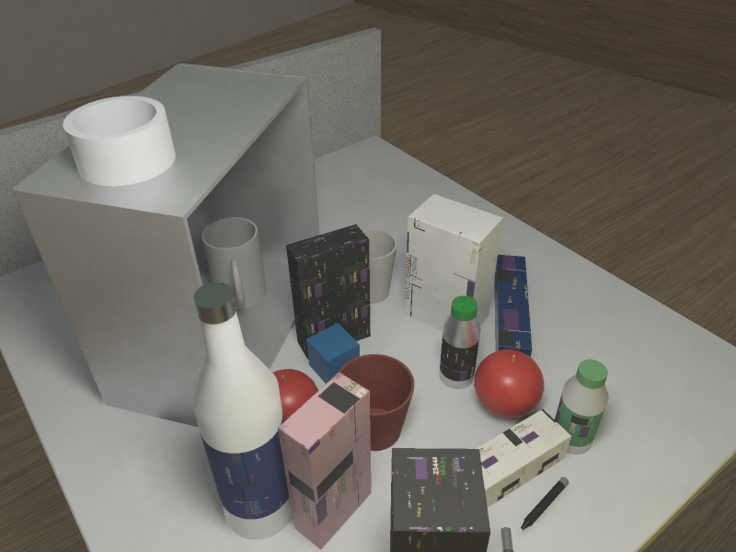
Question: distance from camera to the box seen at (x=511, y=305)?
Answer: around 86.0 cm

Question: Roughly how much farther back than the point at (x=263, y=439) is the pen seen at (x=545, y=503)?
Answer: around 11.0 cm

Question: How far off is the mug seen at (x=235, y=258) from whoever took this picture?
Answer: around 85.0 cm

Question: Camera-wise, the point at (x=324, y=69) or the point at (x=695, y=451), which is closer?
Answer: the point at (x=695, y=451)

